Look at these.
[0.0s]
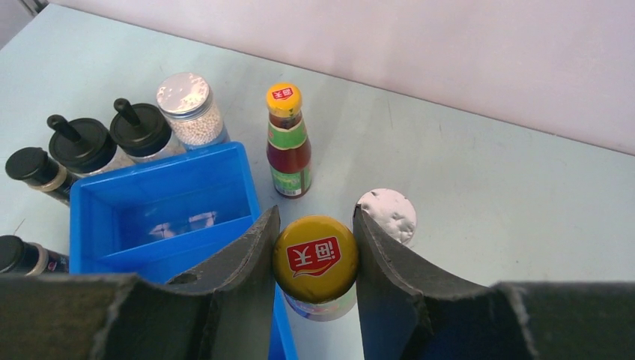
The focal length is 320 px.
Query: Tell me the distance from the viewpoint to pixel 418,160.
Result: About 48.8 cm from the camera.
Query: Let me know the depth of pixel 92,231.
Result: Looks like 36.0 cm.
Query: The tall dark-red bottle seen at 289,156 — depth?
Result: The depth is 35.3 cm.
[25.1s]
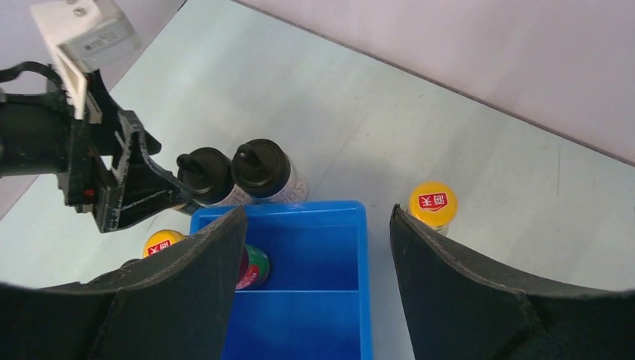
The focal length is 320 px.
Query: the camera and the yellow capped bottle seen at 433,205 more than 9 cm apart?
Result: Yes.
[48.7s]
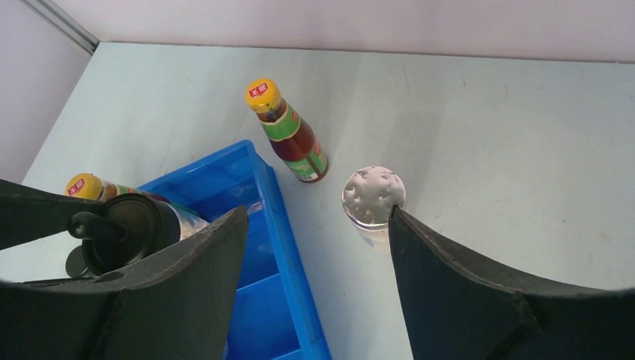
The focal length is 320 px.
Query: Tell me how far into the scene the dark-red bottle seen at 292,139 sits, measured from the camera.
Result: 35.6 cm from the camera.
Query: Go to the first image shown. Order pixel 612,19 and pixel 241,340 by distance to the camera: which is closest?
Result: Going with pixel 241,340.
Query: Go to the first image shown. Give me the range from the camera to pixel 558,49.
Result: The depth is 40.5 cm.
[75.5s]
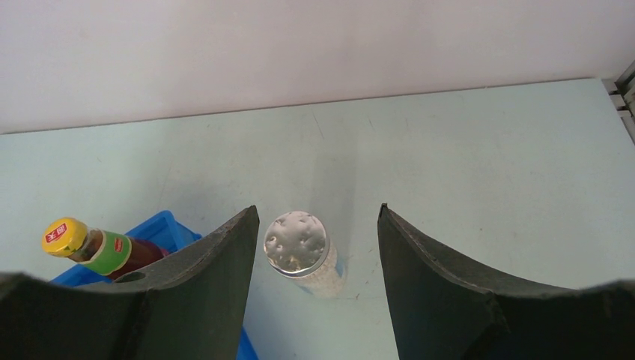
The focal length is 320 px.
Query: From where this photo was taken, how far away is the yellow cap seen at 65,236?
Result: Roughly 26.9 cm.
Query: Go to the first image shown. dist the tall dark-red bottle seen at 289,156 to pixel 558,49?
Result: They're about 36.8 cm apart.
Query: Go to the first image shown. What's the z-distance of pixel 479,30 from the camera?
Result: About 41.6 cm from the camera.
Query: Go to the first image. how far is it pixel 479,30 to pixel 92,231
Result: Around 53.0 cm.
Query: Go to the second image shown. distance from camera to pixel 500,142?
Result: 41.6 cm or so.
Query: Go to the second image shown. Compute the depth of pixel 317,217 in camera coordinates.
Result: It's 36.8 cm away.
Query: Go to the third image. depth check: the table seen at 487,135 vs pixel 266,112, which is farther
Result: The table seen at 487,135 lies farther out.
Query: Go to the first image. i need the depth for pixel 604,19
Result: It's roughly 36.2 cm from the lens.
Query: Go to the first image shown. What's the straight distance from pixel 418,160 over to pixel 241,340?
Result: 46.0 cm or so.
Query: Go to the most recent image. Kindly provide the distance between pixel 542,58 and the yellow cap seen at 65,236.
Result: ~60.8 cm
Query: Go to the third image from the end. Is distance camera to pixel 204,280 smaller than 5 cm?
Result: No.
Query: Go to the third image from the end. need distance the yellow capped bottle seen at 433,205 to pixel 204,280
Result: About 17.0 cm.
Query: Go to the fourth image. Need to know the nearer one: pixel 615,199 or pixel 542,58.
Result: The closer one is pixel 615,199.
